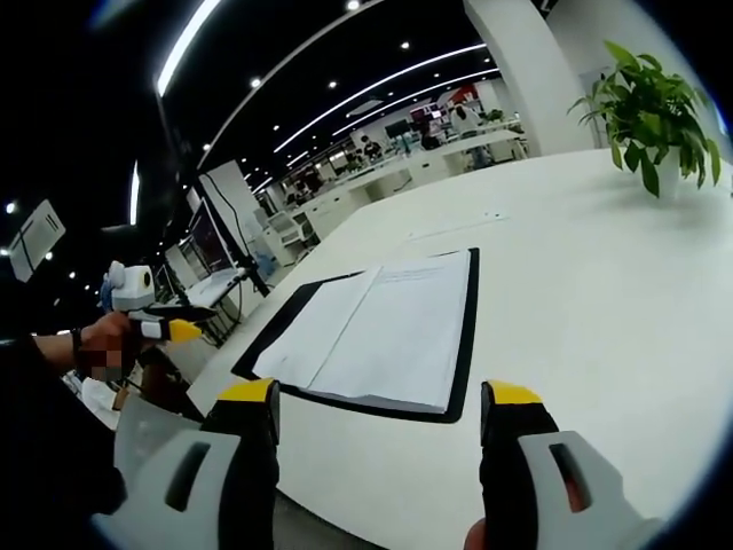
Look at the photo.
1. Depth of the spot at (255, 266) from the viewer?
78.5 cm
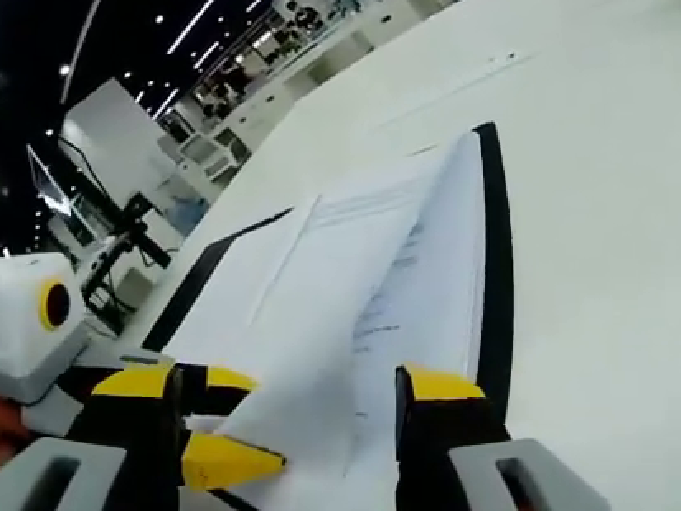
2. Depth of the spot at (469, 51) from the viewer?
42.6 cm
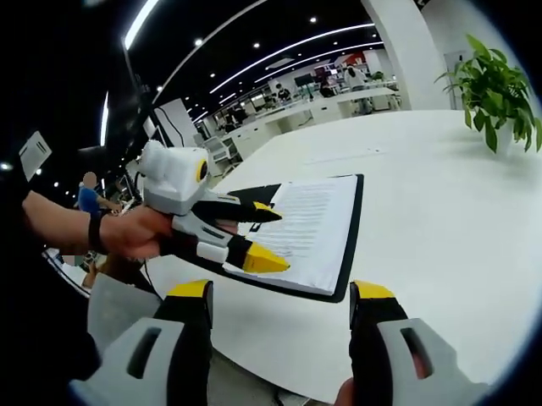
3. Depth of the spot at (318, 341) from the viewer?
16.6 cm
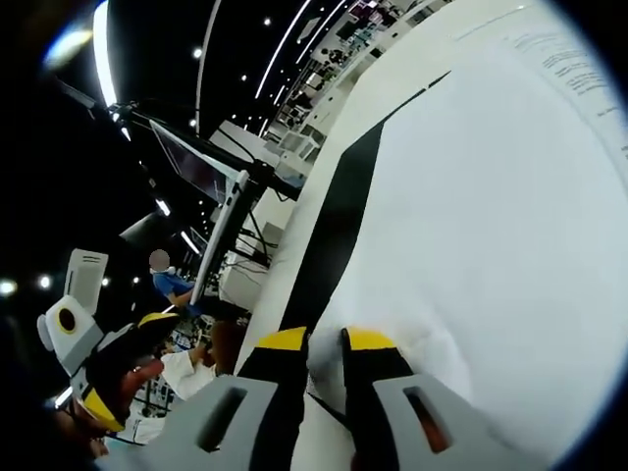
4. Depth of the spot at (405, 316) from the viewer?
9.0 cm
